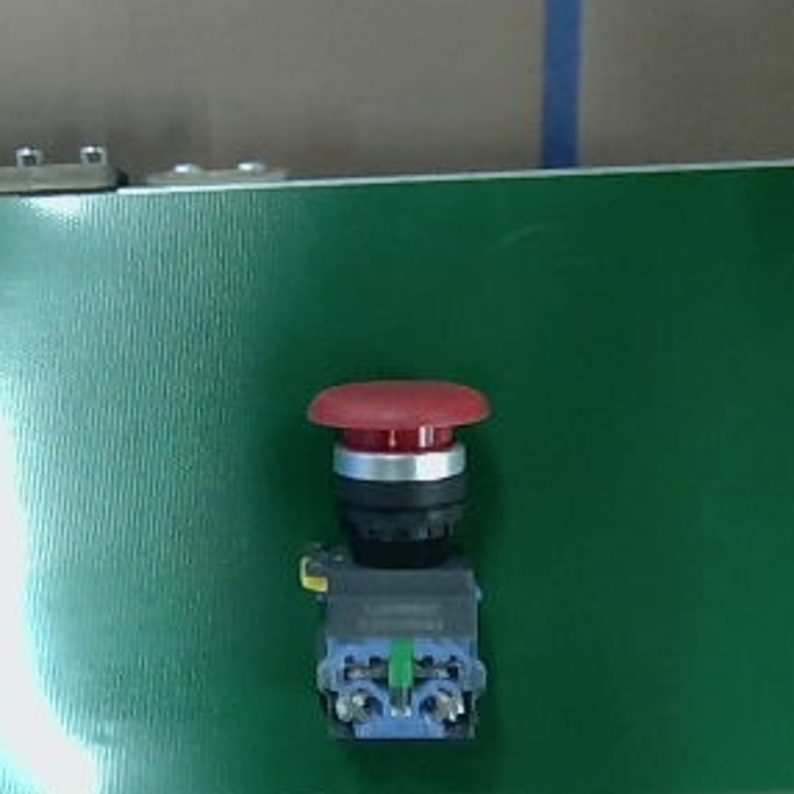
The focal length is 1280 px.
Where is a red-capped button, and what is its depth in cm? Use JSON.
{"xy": [381, 415], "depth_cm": 28.3}
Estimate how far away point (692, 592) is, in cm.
31.2
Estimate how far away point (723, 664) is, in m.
0.315
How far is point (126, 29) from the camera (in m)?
0.354
